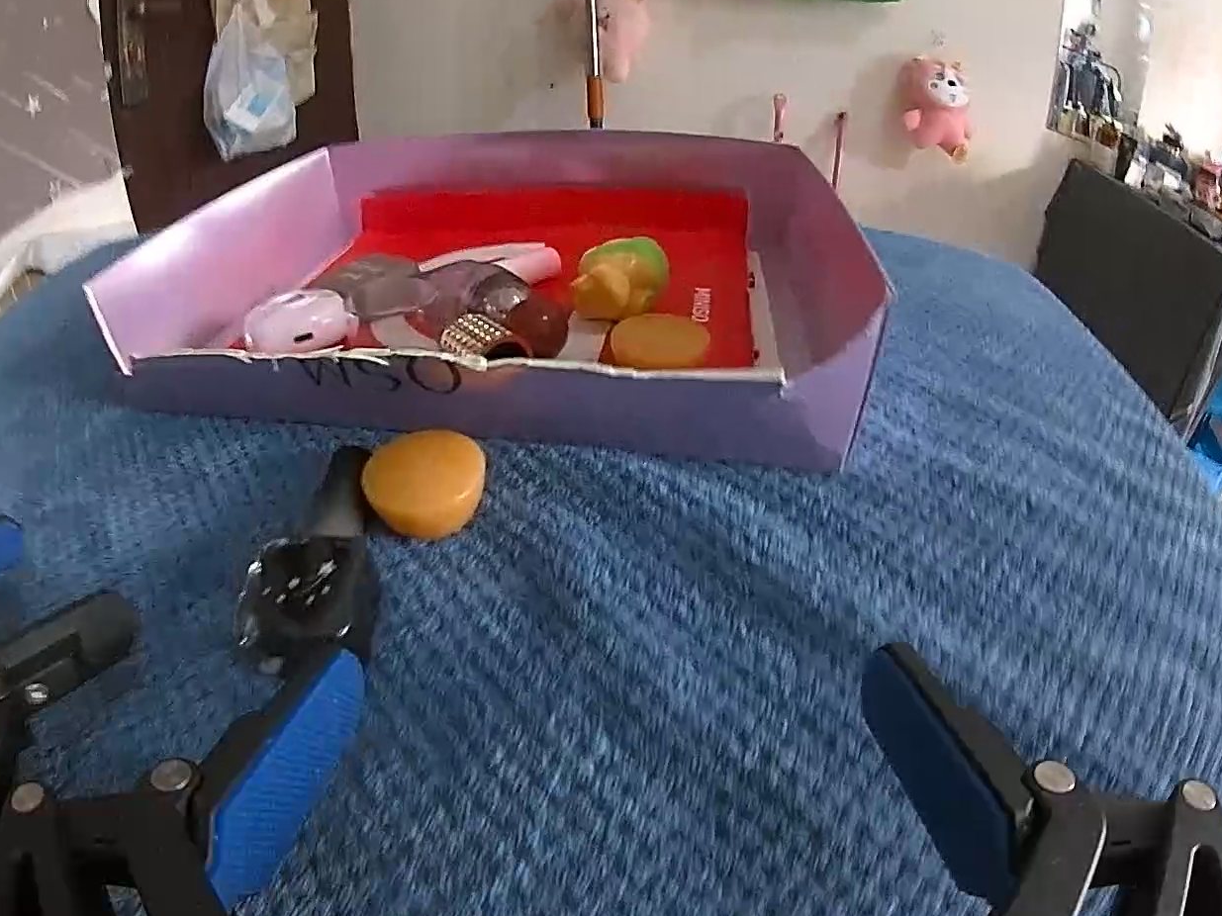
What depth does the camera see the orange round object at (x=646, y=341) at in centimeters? 22.0 centimetres.
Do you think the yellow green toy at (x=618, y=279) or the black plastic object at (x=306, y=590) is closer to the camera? The black plastic object.
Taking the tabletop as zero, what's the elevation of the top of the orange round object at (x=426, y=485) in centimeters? 1.7 centimetres.
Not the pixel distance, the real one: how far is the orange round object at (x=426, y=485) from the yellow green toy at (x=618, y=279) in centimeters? 12.7 centimetres.
